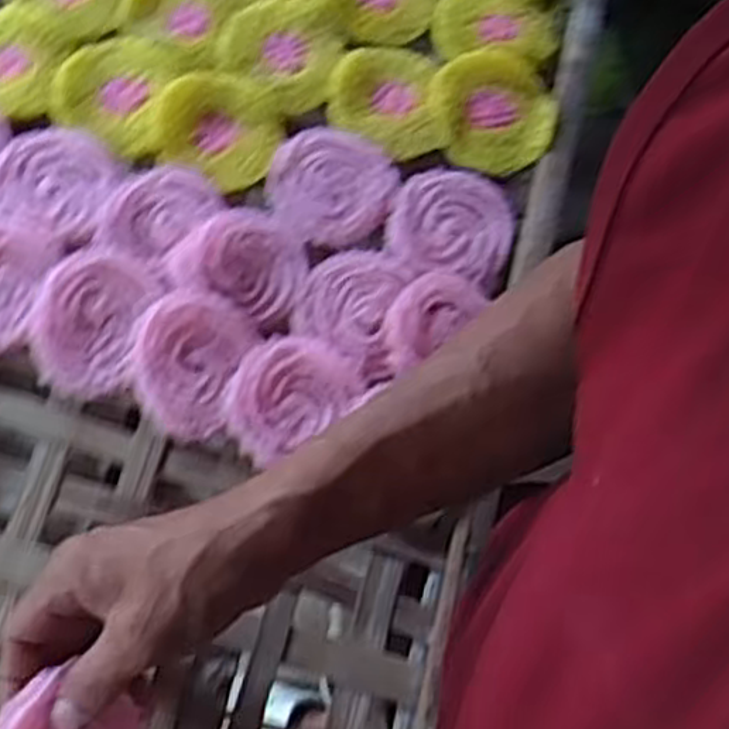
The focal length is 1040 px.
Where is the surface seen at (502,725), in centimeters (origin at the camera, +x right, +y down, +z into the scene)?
(5.4, 14.2, 41.9)

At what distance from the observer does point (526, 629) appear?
0.399 meters

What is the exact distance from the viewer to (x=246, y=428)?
546 millimetres

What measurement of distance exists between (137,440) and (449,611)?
7.26 inches

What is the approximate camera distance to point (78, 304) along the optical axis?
543mm

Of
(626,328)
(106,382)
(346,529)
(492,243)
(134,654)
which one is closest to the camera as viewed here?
(626,328)

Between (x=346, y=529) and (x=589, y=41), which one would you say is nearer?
(x=346, y=529)

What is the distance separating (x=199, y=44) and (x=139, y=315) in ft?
0.582

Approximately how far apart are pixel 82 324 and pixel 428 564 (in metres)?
0.224

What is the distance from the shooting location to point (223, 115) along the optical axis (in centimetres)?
60.1

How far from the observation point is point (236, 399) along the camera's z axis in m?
0.546

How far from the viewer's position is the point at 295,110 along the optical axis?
2.016 feet

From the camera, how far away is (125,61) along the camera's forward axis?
1.975 feet

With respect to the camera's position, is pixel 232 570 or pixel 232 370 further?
pixel 232 370

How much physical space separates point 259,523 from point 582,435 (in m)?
0.148

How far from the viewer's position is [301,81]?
24.34 inches

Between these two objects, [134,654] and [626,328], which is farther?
[134,654]

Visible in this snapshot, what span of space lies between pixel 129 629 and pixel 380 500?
0.121 meters

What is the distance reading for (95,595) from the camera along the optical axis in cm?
43.7

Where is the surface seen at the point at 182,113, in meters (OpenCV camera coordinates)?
(-0.105, -0.146, 0.594)

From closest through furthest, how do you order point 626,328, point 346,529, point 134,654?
point 626,328 < point 134,654 < point 346,529

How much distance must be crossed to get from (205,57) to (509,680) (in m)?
0.392

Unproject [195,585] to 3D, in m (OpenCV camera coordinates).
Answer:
(-0.070, 0.091, 0.427)
